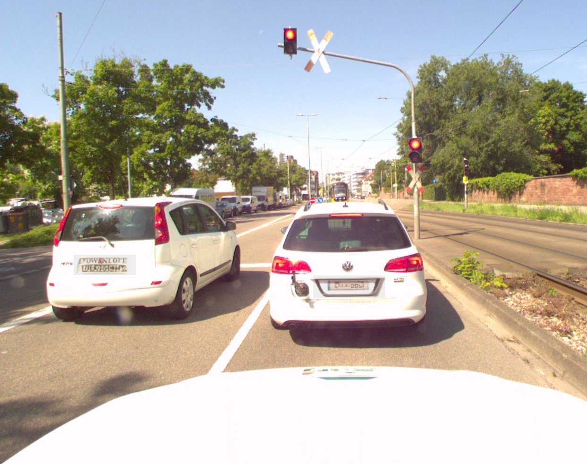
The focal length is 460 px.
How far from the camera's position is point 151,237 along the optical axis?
18.9ft

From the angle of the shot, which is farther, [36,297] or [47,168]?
[47,168]

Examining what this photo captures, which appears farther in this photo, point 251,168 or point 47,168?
point 47,168

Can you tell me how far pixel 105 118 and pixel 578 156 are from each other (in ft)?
254

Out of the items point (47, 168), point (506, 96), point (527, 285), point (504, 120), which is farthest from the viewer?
point (47, 168)

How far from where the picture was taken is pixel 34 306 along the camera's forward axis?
713 cm

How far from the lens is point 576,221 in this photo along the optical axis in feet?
52.0

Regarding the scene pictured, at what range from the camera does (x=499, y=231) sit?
14.7 m

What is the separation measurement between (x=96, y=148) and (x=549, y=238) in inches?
803

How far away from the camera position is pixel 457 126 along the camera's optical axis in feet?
169

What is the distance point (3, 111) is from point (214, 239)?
22414mm

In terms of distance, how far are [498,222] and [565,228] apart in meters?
4.11

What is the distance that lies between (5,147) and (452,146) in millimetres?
42766

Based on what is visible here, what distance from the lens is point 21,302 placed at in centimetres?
751

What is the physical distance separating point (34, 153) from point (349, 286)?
90.7ft

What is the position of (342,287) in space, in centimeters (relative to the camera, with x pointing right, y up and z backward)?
(53, -55, -473)

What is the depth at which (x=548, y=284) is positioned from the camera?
23.1 feet

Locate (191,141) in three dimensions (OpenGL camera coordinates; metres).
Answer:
(-7.25, 6.53, -33.66)

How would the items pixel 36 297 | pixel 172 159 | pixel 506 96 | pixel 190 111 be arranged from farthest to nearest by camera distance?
pixel 506 96, pixel 172 159, pixel 190 111, pixel 36 297

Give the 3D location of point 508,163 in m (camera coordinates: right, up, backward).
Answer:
(25.17, 7.82, -50.62)

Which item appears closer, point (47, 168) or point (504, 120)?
point (504, 120)

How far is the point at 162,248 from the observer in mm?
5708

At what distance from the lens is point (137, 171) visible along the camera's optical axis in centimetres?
3615
